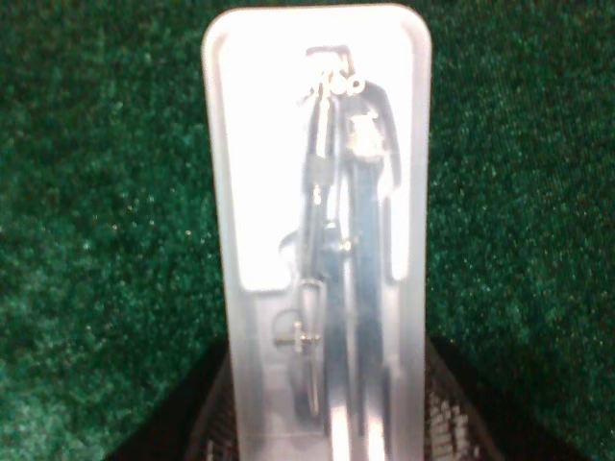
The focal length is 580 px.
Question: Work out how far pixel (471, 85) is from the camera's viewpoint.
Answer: 4.8in

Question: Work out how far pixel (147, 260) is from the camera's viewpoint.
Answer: 4.6in

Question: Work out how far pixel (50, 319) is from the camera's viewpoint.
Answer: 4.5in

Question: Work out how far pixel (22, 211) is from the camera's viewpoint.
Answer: 4.3in

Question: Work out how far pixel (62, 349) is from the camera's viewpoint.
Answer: 4.6in

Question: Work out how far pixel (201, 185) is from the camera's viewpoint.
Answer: 4.5in

